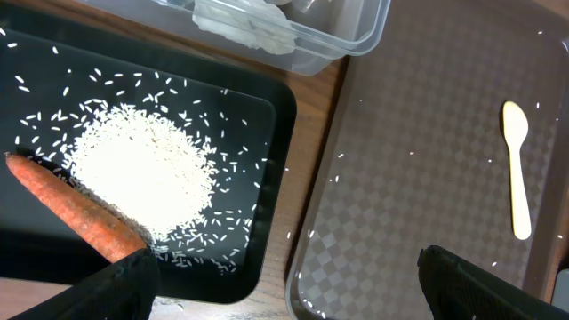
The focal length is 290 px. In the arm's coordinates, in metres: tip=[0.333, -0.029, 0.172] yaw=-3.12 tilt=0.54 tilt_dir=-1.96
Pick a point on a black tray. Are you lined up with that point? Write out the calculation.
Black tray: at (46, 254)
Where the gripper would land: (240, 202)
Gap right in the image ≈ -0.157 m
Gap up in the image ≈ -0.042 m
Image right, in the arm's axes = (cos(yaw), sin(yaw)) = (cos(-3.12), sin(-3.12)) = (-1.000, -0.022)
Image up, in the arm's axes = (-sin(yaw), cos(yaw)) = (0.022, -1.000)
Move = gap right · image right + gap up · image up = -0.157 · (-1.000, -0.022) + (-0.042) · (0.022, -1.000) = (0.156, 0.045) m
Target = tip + move = (0.333, -0.029) + (0.156, 0.045) = (0.489, 0.016) m
Length of the move = √(0.156² + 0.045²) = 0.162 m
Lined up (within 0.02 m)? 0.162 ≥ 0.02, so no
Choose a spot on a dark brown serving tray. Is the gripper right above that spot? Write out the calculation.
Dark brown serving tray: at (468, 54)
Where the gripper would land: (240, 202)
Gap right in the image ≈ 0.253 m
Gap up in the image ≈ 0.164 m
Image right, in the arm's axes = (cos(yaw), sin(yaw)) = (cos(-3.12), sin(-3.12)) = (-1.000, -0.022)
Image up, in the arm's axes = (-sin(yaw), cos(yaw)) = (0.022, -1.000)
Move = gap right · image right + gap up · image up = 0.253 · (-1.000, -0.022) + 0.164 · (0.022, -1.000) = (-0.249, -0.170) m
Target = tip + move = (0.333, -0.029) + (-0.249, -0.170) = (0.084, -0.199) m
Length of the move = √((-0.249)² + (-0.170)²) = 0.301 m
Lined up (within 0.02 m)? 0.301 ≥ 0.02, so no
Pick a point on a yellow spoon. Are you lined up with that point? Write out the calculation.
Yellow spoon: at (514, 116)
Where the gripper would land: (240, 202)
Gap right in the image ≈ 0.314 m
Gap up in the image ≈ 0.095 m
Image right, in the arm's axes = (cos(yaw), sin(yaw)) = (cos(-3.12), sin(-3.12)) = (-1.000, -0.022)
Image up, in the arm's axes = (-sin(yaw), cos(yaw)) = (0.022, -1.000)
Move = gap right · image right + gap up · image up = 0.314 · (-1.000, -0.022) + 0.095 · (0.022, -1.000) = (-0.312, -0.102) m
Target = tip + move = (0.333, -0.029) + (-0.312, -0.102) = (0.021, -0.131) m
Length of the move = √((-0.312)² + (-0.102)²) = 0.328 m
Lined up (within 0.02 m)? 0.328 ≥ 0.02, so no
